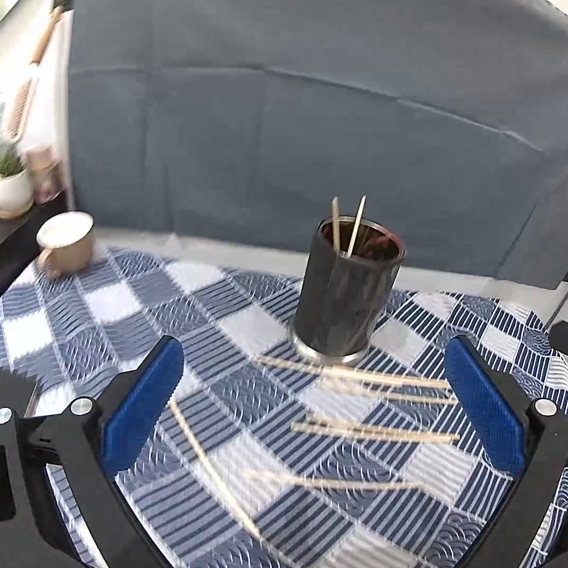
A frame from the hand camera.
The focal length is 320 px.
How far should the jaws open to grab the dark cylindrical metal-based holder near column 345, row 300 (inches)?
4.0
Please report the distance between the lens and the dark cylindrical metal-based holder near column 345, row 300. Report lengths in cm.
35.3
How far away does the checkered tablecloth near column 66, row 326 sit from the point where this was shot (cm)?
33.5
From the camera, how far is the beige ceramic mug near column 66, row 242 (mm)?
392
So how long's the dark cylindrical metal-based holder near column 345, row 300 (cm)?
19.3
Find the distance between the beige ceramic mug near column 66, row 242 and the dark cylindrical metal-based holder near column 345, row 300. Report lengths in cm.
42.2
